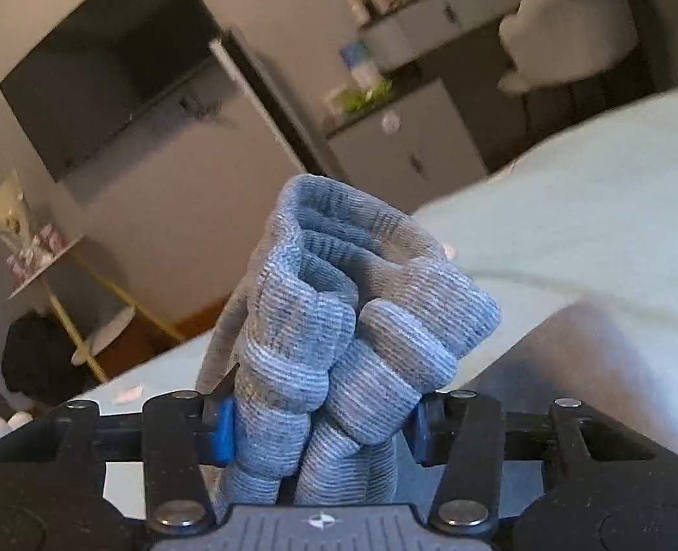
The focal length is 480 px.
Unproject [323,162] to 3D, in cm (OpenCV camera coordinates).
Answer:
(-5.2, -38.6, 163.2)

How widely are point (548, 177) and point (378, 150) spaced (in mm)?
955

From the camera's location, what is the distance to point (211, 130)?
1801mm

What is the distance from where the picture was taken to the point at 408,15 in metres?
1.256

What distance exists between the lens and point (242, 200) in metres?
1.910

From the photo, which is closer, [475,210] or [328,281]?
[328,281]

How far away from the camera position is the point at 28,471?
0.058 meters

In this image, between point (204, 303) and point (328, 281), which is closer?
point (328, 281)

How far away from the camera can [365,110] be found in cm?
139.9

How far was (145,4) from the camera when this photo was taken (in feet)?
5.009

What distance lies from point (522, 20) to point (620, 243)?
0.989 metres

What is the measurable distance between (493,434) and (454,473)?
1.6 cm

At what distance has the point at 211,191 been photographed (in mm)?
1895

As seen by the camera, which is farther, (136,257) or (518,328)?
(136,257)

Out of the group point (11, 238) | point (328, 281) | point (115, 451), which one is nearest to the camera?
point (115, 451)

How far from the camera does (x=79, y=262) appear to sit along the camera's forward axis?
6.372 ft

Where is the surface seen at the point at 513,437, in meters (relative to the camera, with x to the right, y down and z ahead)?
(0.034, 0.032, 0.087)

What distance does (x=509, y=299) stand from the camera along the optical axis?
1.295ft

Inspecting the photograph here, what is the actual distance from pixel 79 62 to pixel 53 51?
0.146 meters

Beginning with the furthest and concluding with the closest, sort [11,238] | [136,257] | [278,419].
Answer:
1. [136,257]
2. [11,238]
3. [278,419]

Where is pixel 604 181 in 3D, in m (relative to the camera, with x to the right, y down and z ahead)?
(0.276, -0.095, 0.441)

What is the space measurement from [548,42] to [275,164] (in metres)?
1.118

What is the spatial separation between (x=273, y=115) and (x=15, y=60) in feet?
4.134
